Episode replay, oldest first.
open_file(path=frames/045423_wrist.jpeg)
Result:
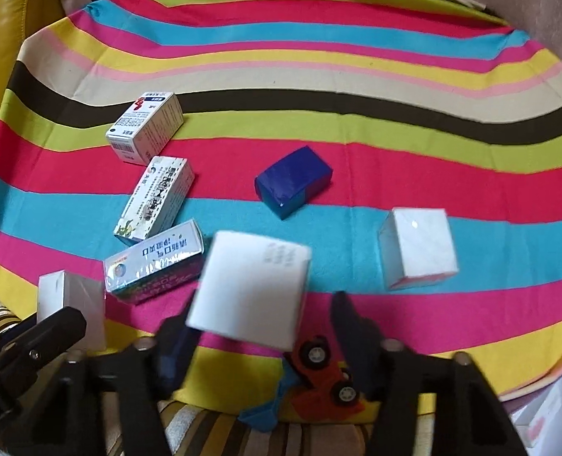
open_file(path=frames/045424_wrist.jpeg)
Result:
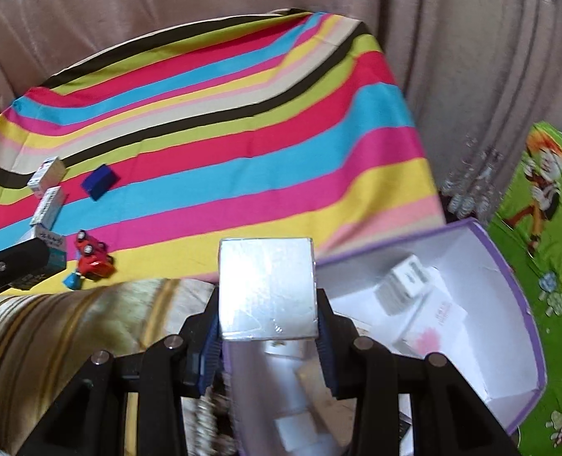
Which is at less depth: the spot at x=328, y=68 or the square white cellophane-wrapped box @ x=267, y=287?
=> In the comparison between the spot at x=328, y=68 and the square white cellophane-wrapped box @ x=267, y=287, the closer to the camera is the square white cellophane-wrapped box @ x=267, y=287.
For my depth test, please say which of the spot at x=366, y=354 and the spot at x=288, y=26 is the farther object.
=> Of the spot at x=366, y=354 and the spot at x=288, y=26, the more remote from the camera is the spot at x=288, y=26.
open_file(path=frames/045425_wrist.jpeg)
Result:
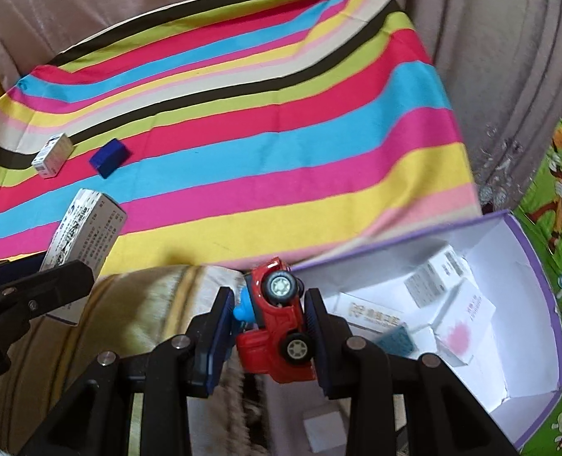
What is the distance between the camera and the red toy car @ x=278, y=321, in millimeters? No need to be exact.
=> The camera depth at the red toy car @ x=278, y=321 is 93 mm.
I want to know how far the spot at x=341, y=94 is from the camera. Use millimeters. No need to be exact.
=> The depth of the spot at x=341, y=94 is 289 mm.
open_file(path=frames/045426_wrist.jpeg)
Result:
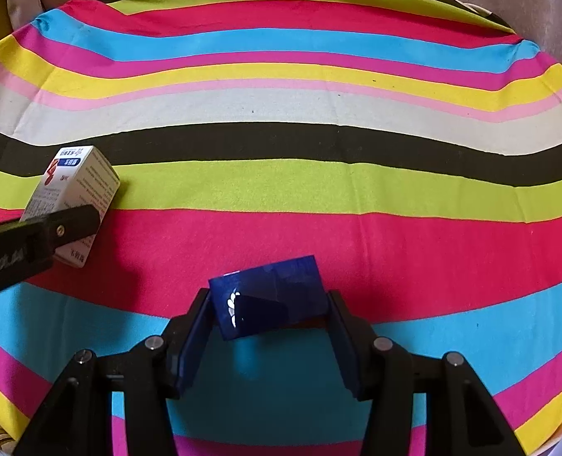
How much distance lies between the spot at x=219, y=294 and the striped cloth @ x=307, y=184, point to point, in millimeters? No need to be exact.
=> The real-world distance between the spot at x=219, y=294 and the striped cloth @ x=307, y=184 is approximately 94 mm.
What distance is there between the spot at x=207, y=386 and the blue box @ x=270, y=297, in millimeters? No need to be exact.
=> The straight-line distance between the spot at x=207, y=386 and the blue box @ x=270, y=297 is 59 mm.
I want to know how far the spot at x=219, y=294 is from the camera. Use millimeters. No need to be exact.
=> The estimated depth of the spot at x=219, y=294 from the camera is 100 mm.
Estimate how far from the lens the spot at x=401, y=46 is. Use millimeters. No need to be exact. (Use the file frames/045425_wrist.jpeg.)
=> The estimated depth of the spot at x=401, y=46 from the camera is 227 mm.
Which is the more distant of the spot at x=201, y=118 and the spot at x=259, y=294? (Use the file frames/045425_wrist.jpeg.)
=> Of the two, the spot at x=201, y=118 and the spot at x=259, y=294, the farther is the spot at x=201, y=118.
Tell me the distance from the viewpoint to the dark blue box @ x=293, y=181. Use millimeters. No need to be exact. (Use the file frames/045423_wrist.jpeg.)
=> The camera depth at the dark blue box @ x=293, y=181 is 167 mm.
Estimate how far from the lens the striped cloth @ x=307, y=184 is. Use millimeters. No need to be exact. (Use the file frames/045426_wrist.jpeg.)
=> Relative to the camera, the striped cloth @ x=307, y=184 sits at a depth of 163 mm.
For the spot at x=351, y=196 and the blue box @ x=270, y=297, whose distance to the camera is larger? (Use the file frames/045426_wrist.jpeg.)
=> Checking the spot at x=351, y=196 against the blue box @ x=270, y=297, the farther from the camera turns out to be the spot at x=351, y=196.
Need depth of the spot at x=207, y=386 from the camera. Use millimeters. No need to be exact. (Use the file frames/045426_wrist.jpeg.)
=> The distance between the lens and the spot at x=207, y=386 is 104 mm.
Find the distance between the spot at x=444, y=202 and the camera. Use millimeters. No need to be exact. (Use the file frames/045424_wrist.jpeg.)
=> The spot at x=444, y=202 is at a depth of 976 mm.
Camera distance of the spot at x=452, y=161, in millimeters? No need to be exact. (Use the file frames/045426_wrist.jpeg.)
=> In camera coordinates, the spot at x=452, y=161 has a depth of 184 mm.
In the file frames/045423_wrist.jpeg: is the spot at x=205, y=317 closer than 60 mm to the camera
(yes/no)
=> no
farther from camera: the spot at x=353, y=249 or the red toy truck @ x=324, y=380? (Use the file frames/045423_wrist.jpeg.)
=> Between the spot at x=353, y=249 and the red toy truck @ x=324, y=380, the greater distance from the camera belongs to the spot at x=353, y=249.
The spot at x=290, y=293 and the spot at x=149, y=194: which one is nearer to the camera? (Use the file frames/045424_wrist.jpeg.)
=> Comparing the spot at x=290, y=293 and the spot at x=149, y=194, the smaller distance from the camera belongs to the spot at x=290, y=293.
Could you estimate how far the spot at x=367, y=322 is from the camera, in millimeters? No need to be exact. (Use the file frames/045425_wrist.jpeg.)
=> Relative to the camera, the spot at x=367, y=322 sits at a depth of 253 mm.
